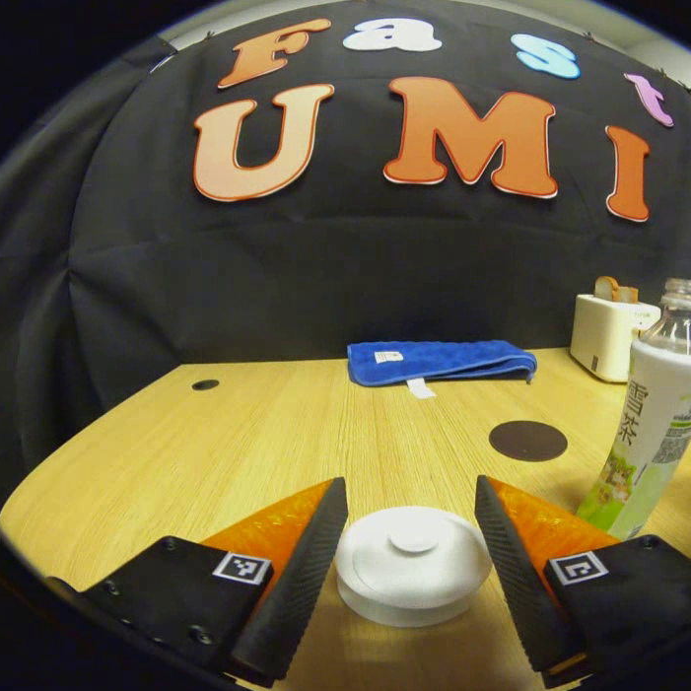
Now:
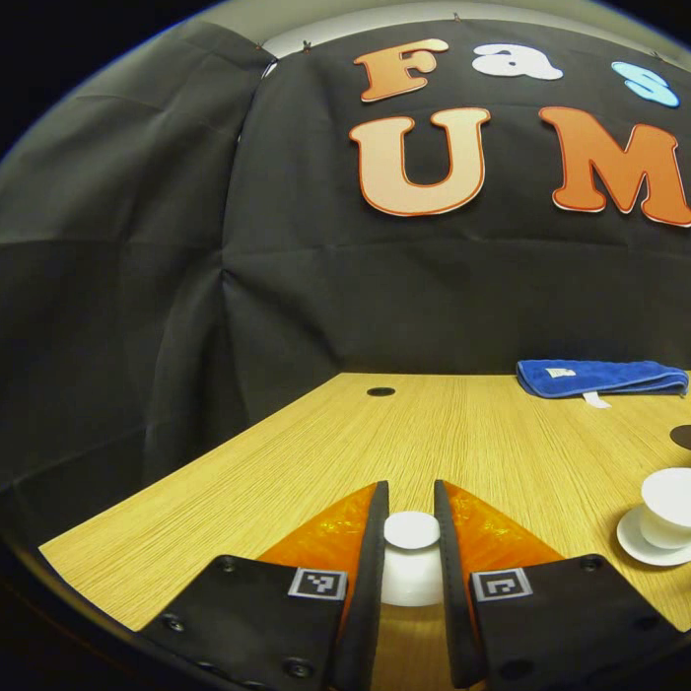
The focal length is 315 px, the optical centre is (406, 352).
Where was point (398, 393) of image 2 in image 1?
[221, 386]
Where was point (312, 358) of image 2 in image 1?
[153, 352]
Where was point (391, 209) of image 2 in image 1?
[217, 195]
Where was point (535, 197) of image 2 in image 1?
[367, 172]
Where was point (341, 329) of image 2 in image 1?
[175, 322]
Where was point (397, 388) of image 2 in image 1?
[222, 380]
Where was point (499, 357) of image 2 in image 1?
[335, 341]
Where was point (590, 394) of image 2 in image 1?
[416, 381]
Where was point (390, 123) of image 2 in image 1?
[234, 107]
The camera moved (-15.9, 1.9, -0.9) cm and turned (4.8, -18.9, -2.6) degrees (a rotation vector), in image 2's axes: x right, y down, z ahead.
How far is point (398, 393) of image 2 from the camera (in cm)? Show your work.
Match in image 1: (221, 386)
Lens distortion: too large to triangulate
Depth by eye: about 61.0 cm
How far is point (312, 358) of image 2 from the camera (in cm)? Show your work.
Match in image 1: (153, 352)
Lens distortion: too large to triangulate
Depth by eye: about 73.9 cm
